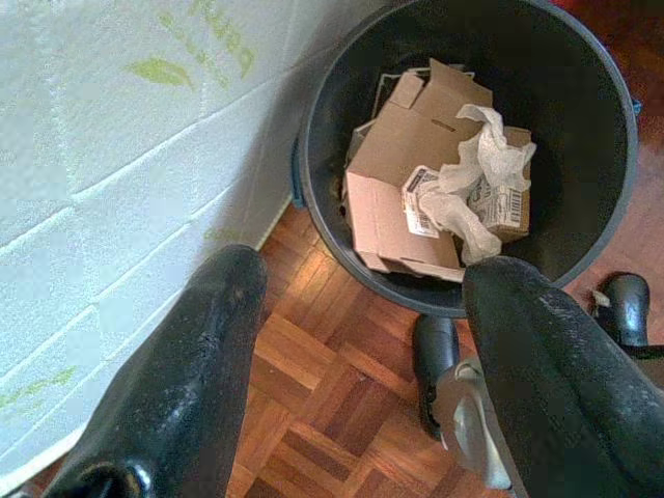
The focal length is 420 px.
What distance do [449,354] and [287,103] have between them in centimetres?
42.1

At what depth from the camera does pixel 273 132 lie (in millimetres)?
426

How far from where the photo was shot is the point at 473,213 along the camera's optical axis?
49.4 cm

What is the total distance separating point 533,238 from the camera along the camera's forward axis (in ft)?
1.463

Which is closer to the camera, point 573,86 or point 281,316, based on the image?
point 573,86

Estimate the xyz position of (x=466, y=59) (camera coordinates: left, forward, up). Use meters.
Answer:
(-0.155, 0.462, 0.211)

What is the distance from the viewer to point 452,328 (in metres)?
0.635

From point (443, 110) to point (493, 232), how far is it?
150 millimetres

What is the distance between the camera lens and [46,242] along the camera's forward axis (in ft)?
0.744

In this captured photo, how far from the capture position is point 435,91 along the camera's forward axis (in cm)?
45.7

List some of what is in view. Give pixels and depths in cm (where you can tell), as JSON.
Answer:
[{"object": "cardboard box", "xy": [410, 187], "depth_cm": 51.0}, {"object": "black bin", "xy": [581, 125]}]

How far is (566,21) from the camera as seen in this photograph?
376 millimetres

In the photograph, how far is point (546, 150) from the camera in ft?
1.497

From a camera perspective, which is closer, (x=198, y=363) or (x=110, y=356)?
(x=198, y=363)

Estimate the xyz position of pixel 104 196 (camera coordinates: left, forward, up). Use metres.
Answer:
(0.133, 0.246, 0.030)

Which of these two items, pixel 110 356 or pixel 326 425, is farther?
pixel 326 425

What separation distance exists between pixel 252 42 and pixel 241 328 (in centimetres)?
27.1

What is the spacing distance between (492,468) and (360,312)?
331 mm
